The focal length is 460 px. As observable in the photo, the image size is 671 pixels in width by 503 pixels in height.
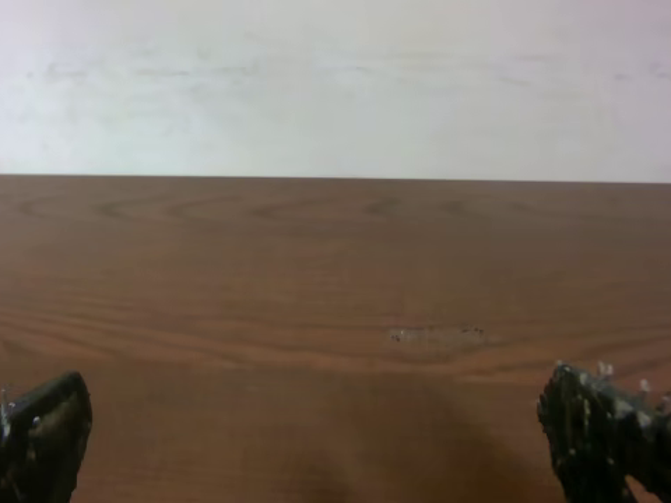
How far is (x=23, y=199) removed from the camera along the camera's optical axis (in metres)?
0.562

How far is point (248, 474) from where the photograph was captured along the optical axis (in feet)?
0.832

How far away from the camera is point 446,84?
21.31 inches

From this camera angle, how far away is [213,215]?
20.43 inches

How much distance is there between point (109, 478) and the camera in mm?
249

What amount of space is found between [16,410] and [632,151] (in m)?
0.664

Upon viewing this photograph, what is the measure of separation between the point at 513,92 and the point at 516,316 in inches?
11.84

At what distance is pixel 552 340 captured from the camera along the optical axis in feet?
1.140

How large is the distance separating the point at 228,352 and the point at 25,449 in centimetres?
26.9

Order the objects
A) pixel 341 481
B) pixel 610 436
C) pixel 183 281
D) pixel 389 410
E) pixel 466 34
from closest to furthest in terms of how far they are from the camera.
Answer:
pixel 610 436, pixel 341 481, pixel 389 410, pixel 183 281, pixel 466 34

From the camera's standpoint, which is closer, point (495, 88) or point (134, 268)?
point (134, 268)

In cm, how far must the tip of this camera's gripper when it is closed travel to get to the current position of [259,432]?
20.2

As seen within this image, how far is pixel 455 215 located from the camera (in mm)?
516

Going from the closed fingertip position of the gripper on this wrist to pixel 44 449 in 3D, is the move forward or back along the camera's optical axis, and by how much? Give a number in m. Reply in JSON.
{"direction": "back", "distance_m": 0.019}

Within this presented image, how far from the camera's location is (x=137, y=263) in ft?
1.431

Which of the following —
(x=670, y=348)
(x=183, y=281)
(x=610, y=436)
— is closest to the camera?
(x=610, y=436)

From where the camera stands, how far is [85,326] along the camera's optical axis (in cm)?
35.8

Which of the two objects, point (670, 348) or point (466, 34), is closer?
point (670, 348)

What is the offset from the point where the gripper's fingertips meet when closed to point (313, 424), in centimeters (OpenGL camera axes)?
(-0.8, -7.3, -18.8)

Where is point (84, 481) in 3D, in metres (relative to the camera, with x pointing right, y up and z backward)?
(-0.143, -0.131, -0.247)

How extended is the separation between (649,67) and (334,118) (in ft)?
1.171

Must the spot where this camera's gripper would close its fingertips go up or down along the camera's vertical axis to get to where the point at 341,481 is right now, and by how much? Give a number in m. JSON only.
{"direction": "down", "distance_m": 0.093}

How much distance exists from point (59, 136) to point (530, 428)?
649 mm

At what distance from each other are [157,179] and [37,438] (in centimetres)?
58.7

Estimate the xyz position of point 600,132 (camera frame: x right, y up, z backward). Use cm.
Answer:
(31.7, 14.4, -56.0)

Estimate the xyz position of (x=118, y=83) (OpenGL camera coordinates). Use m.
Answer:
(-0.278, 0.215, -0.559)

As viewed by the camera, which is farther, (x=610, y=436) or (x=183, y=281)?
(x=183, y=281)
